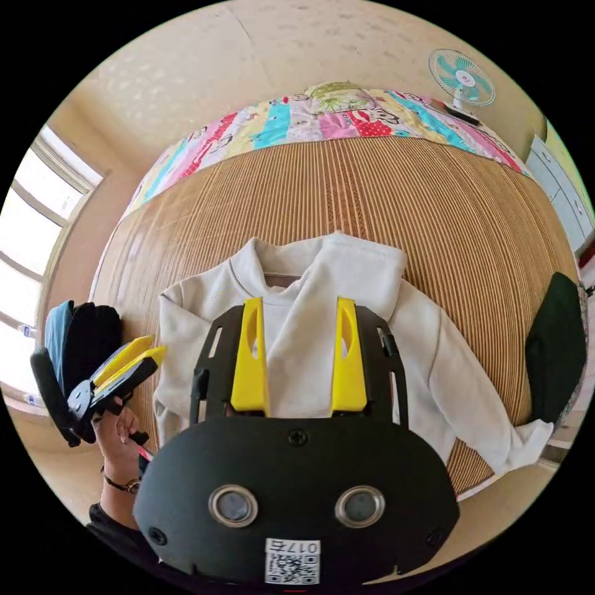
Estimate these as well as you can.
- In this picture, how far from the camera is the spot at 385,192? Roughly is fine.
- 26cm
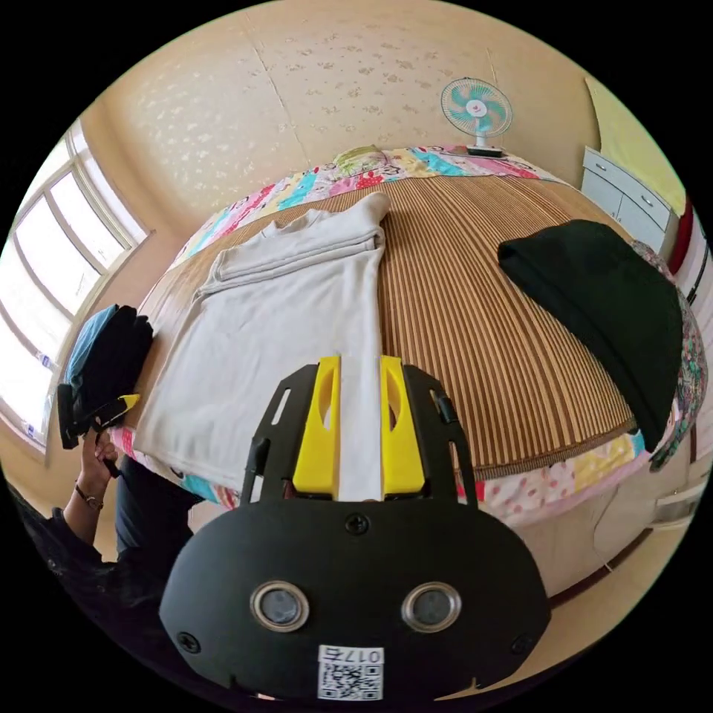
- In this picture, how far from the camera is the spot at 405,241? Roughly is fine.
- 36cm
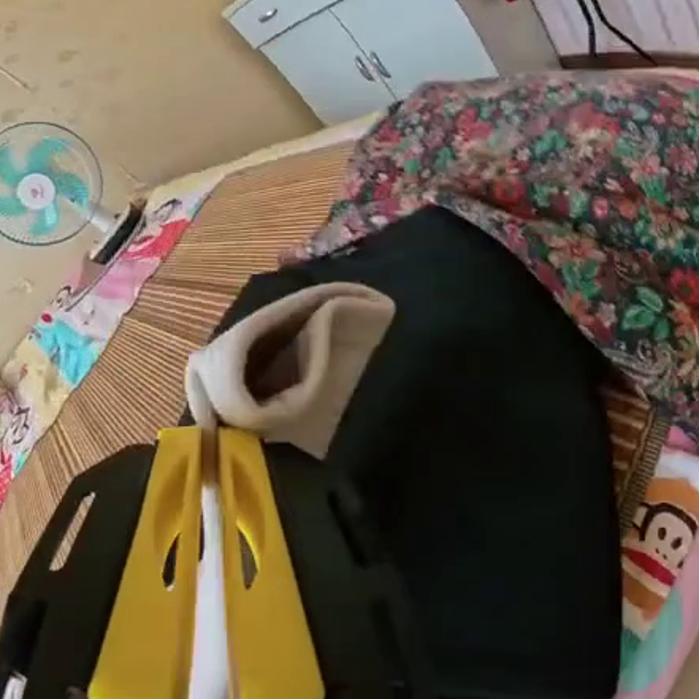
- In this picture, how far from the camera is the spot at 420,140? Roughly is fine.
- 49cm
